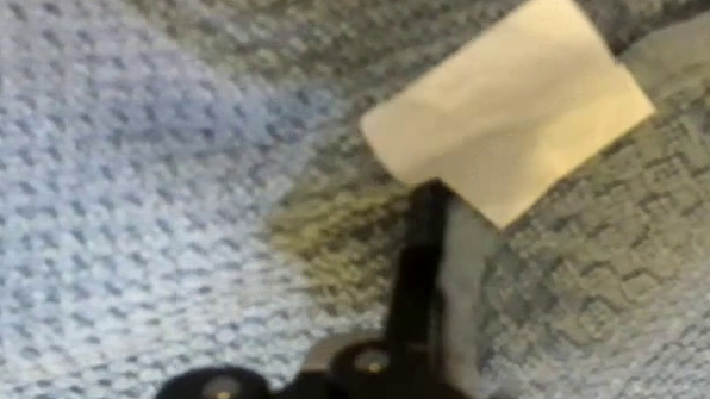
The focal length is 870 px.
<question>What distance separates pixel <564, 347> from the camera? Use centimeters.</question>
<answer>I'd say 17.3 centimeters.</answer>
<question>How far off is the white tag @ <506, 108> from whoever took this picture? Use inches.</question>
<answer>The camera is 5.6 inches from the white tag @ <506, 108>.</answer>
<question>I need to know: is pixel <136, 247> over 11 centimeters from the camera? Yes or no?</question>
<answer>Yes.</answer>
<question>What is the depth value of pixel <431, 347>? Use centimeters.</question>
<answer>About 12.8 centimeters from the camera.</answer>
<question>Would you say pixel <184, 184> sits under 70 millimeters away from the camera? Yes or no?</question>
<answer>No.</answer>
